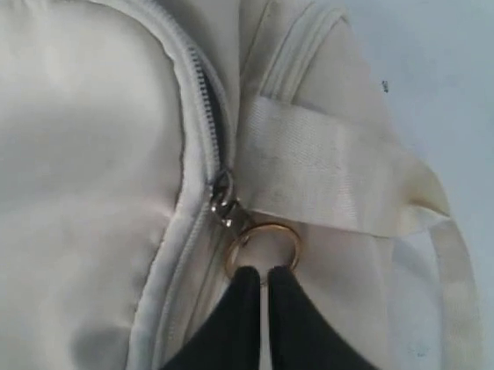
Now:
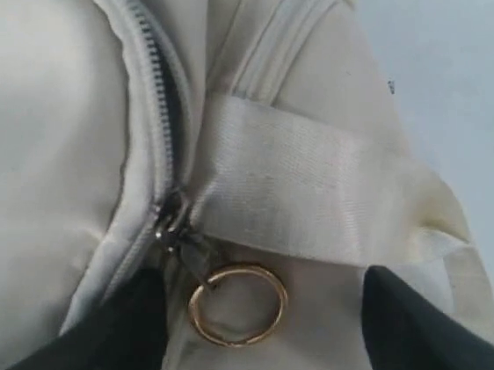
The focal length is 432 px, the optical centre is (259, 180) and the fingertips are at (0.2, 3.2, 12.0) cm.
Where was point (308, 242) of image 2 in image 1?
[317, 212]
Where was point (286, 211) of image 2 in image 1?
[301, 186]
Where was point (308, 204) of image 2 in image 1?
[317, 180]
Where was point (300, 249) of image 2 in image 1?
[311, 217]
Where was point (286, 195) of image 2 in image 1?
[301, 174]
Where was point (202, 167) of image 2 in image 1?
[239, 154]
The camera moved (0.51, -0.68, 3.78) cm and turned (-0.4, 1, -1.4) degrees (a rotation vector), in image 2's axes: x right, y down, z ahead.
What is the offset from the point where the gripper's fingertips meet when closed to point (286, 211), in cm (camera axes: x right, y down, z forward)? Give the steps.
In image 1: (301, 186)
Lens distortion: small
With the camera's turn undone = (301, 186) rotated by (0.4, -1, 1.4) degrees = (293, 184)
Parallax in y = 184 - 211 = -27 px
Pixels from centre = 184 - 180 = 4 px
Depth = (focal length × move down - pixels from centre × move ahead) / parallax = (432 × (-0.68) - 4 × 3.78) / (-27) = (-293.76 - 15.12) / (-27) = -308.88 / (-27) = 11.4 cm
Right of the camera = (x - centre x) × depth / focal length = (286 - 259) × 11.4 / 432 = 0.7 cm
Down from the camera = (y - centre y) × depth / focal length = (211 - 180) × 11.4 / 432 = 0.8 cm
Offset = (right, down, depth) - fingertips = (0.7, 0.8, 11.4) - (0.2, 3.2, 12.0) = (0.5, -2.4, -0.6) cm
Between the fingers? no
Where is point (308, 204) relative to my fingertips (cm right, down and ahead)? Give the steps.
In image 1: (317, 180)
Lens distortion: small
With the camera's turn undone = (317, 180) rotated by (0.4, -1, 1.4) degrees = (309, 178)
Parallax in y = 178 - 204 = -26 px
Pixels from centre = 178 - 180 = -2 px
Depth = (focal length × move down - pixels from centre × move ahead) / parallax = (432 × (-0.68) - (-2) × 3.78) / (-26) = (-293.76 - (-7.56)) / (-26) = -286.2 / (-26) = 11.0 cm
Right of the camera = (x - centre x) × depth / focal length = (308 - 259) × 11.0 / 432 = 1.2 cm
Down from the camera = (y - centre y) × depth / focal length = (204 - 180) × 11.0 / 432 = 0.6 cm
Offset = (right, down, depth) - fingertips = (1.2, 0.6, 11.0) - (0.2, 3.2, 12.0) = (1.0, -2.6, -1.0) cm
Between the fingers? no
